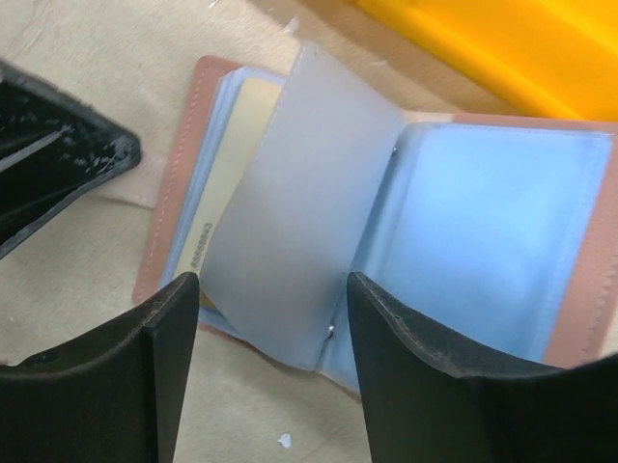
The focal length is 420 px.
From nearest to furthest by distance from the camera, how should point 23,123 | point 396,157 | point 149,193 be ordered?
1. point 23,123
2. point 396,157
3. point 149,193

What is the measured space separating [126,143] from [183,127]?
27 mm

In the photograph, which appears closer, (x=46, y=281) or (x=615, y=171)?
(x=615, y=171)

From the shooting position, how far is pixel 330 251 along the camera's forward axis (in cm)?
14.3

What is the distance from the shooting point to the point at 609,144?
11.6cm

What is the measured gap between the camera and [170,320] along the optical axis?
10.3 centimetres

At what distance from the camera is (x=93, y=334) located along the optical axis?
87mm

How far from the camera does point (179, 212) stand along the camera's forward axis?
0.17 meters

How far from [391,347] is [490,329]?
47 millimetres

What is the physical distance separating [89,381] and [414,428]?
0.06 meters

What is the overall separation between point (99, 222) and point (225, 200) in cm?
5.5

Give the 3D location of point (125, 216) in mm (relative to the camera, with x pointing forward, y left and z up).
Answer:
(167, 76, 6)

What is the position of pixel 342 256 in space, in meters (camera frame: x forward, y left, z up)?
(0.145, -0.011, -0.008)

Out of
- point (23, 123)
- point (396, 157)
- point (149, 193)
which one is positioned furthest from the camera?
point (149, 193)

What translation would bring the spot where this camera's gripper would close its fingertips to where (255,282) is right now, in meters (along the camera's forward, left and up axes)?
(-0.009, 0.005, 0.001)

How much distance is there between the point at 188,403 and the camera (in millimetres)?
167

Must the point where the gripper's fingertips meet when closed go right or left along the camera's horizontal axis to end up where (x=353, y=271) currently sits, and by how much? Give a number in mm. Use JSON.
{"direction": "right", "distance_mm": 28}

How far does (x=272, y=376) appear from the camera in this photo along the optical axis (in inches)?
6.52

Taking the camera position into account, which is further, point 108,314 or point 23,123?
point 108,314

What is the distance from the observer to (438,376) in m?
0.07

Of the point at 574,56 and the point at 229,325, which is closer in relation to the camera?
the point at 574,56

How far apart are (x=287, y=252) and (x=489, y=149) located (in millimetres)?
69

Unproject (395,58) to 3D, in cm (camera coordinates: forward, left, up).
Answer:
(16.3, -3.2, 6.6)

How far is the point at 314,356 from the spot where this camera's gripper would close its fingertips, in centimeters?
3.1

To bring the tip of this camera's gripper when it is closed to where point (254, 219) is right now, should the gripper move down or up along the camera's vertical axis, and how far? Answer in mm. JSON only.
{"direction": "up", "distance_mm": 22}

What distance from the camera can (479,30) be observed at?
126mm

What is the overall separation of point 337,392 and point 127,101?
144 millimetres
